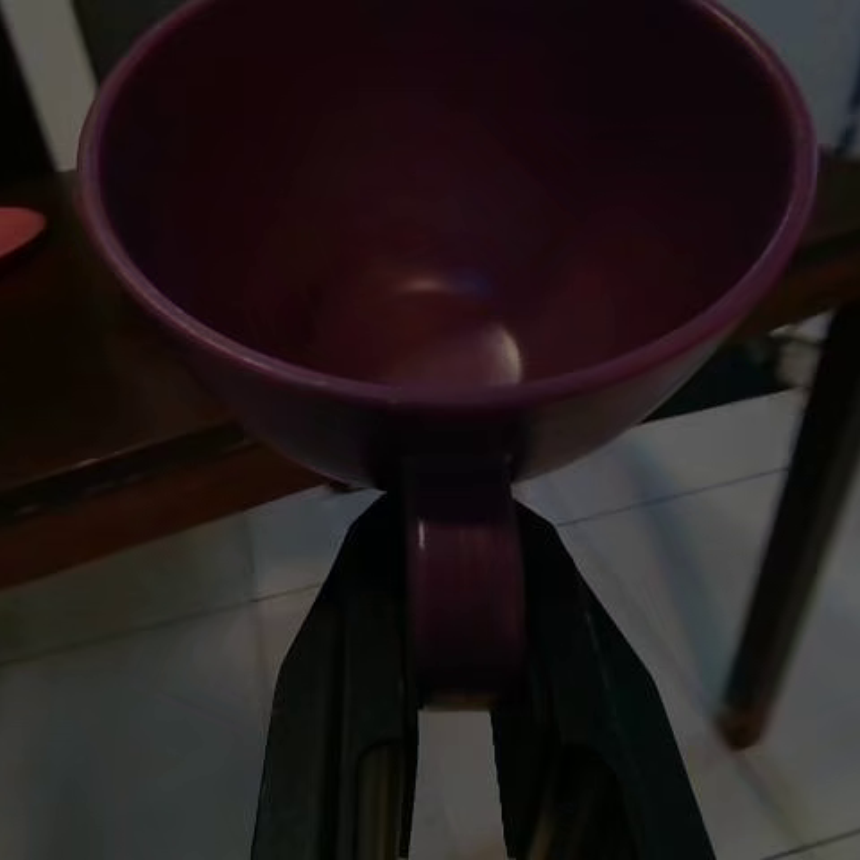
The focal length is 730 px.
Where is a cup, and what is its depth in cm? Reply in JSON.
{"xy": [448, 233], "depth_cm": 15.5}
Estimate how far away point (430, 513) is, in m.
0.08
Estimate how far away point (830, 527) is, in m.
0.65
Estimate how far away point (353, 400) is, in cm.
7.0
